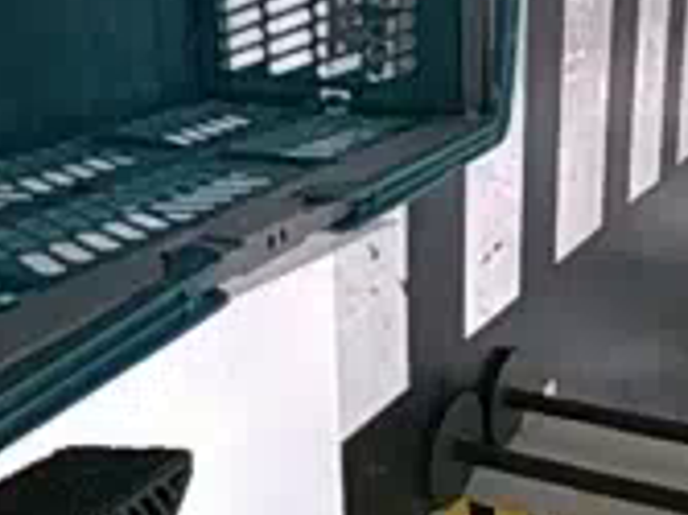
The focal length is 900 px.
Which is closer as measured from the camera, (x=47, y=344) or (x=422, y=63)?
(x=47, y=344)

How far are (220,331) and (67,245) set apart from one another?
0.226 meters

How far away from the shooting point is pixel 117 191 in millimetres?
312

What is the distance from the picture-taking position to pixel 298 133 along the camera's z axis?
372 millimetres

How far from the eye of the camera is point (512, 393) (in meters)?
2.853

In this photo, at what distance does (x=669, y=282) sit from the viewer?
4899 millimetres

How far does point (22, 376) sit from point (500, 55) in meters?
0.233

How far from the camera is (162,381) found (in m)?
0.463

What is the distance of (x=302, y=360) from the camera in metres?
0.558

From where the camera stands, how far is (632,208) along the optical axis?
396.2 centimetres

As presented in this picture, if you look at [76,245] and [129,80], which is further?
[129,80]

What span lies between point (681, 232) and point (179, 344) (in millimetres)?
4904

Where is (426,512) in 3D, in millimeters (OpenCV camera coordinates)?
(240, 710, 2543)

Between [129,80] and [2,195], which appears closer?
[2,195]

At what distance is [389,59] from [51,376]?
0.235 metres

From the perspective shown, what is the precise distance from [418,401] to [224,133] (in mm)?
2081

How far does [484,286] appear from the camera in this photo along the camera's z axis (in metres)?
2.656

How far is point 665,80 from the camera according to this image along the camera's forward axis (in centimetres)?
411.8

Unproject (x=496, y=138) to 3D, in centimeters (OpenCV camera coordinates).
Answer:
(6.4, -5.0, 36.6)

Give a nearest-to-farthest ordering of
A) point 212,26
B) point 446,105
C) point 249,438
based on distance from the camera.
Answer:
1. point 446,105
2. point 212,26
3. point 249,438

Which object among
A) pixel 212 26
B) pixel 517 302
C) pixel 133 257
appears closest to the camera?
pixel 133 257

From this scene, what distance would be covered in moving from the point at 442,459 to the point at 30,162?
2248 mm

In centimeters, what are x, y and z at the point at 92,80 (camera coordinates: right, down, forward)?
(-10.0, -7.4, 39.0)
